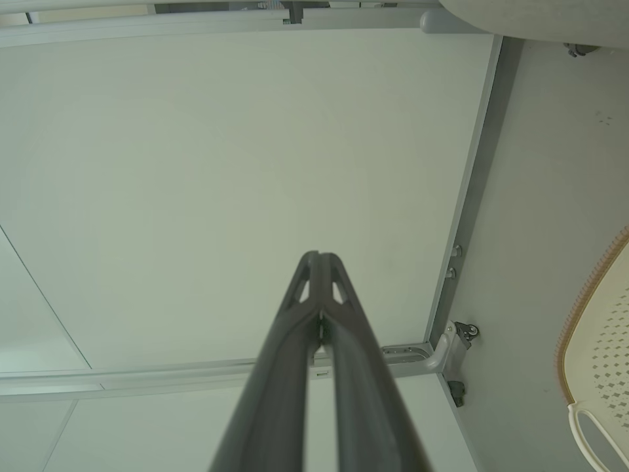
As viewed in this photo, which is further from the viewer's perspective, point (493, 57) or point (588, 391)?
point (493, 57)

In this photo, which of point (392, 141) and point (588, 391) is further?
point (392, 141)

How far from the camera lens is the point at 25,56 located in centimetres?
59.3

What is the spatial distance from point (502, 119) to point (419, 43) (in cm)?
27.7

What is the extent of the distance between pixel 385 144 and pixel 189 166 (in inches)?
17.83

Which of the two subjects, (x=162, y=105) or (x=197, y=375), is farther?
(x=197, y=375)

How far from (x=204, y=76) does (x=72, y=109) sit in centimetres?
28.9

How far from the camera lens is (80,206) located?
2.505 ft

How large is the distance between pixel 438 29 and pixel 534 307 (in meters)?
0.603

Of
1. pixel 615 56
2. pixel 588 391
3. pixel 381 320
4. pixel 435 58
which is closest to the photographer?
pixel 588 391

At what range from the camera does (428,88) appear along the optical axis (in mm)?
683

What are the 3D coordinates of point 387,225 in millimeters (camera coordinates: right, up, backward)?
(194, 26, -861)

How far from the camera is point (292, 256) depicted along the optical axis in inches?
34.97

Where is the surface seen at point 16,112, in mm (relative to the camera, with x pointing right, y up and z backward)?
(-625, 259, -641)

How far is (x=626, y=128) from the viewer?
1.521ft

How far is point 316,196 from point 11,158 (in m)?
0.697

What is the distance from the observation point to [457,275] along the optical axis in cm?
101.3

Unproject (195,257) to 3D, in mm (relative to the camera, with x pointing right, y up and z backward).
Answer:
(-323, -60, -868)

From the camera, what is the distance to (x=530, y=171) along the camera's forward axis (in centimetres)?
67.0

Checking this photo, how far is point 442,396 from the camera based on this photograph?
945mm

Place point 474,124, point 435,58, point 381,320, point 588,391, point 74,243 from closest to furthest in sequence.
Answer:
1. point 588,391
2. point 435,58
3. point 474,124
4. point 74,243
5. point 381,320

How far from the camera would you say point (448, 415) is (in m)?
0.901

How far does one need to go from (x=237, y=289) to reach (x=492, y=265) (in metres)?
0.694
